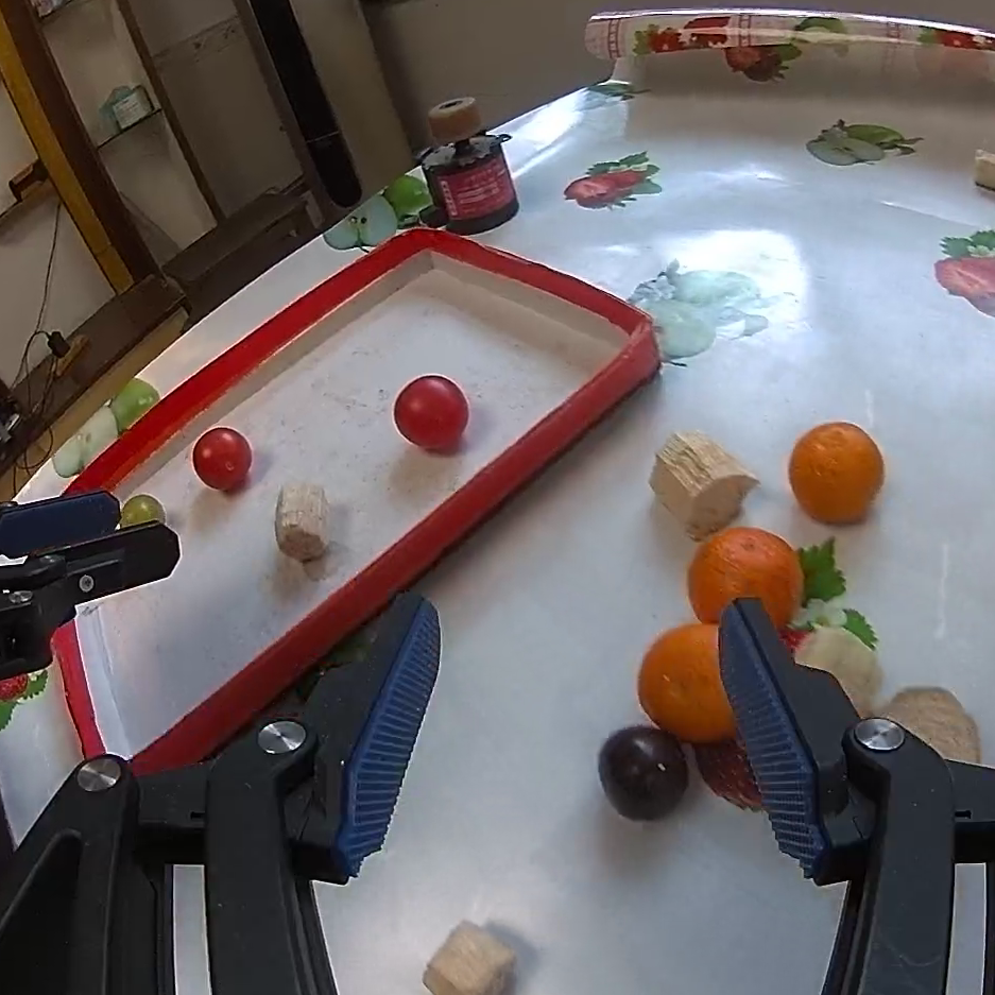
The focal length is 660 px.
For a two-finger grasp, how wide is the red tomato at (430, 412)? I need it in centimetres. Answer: 3.4 centimetres
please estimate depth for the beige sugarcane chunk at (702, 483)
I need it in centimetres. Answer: 21.8 centimetres
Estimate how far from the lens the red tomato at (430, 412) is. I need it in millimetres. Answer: 273 millimetres
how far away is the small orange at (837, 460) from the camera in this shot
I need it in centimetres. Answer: 20.8 centimetres
